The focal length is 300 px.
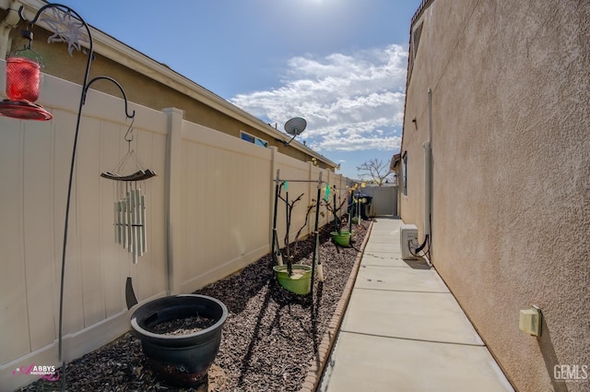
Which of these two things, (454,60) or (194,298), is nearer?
(194,298)

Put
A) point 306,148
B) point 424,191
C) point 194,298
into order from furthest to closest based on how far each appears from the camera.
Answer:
point 306,148 → point 424,191 → point 194,298

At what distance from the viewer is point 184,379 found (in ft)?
6.96

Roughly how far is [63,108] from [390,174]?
3904 centimetres

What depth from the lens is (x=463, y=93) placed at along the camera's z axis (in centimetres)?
359

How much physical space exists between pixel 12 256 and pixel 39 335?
0.61 metres

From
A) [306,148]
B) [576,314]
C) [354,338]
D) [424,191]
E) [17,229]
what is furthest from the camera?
[306,148]

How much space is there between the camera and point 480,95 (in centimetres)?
294

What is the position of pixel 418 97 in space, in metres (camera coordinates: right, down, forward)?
(3.14, -2.50, 7.67)

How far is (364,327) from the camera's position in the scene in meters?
3.44

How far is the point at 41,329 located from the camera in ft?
7.02

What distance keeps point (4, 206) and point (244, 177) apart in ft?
10.8

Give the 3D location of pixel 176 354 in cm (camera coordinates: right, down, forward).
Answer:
(-80, 108, 205)

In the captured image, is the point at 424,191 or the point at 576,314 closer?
the point at 576,314

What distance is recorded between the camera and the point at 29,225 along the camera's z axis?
205cm

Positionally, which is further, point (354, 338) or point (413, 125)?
point (413, 125)

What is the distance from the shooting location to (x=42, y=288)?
2137 mm

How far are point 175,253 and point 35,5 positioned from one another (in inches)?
126

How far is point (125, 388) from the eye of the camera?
210cm

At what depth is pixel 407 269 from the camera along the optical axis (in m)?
5.89

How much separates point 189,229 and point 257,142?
239 inches

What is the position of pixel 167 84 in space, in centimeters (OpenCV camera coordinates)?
(-238, -208, 565)

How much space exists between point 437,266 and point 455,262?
152 centimetres
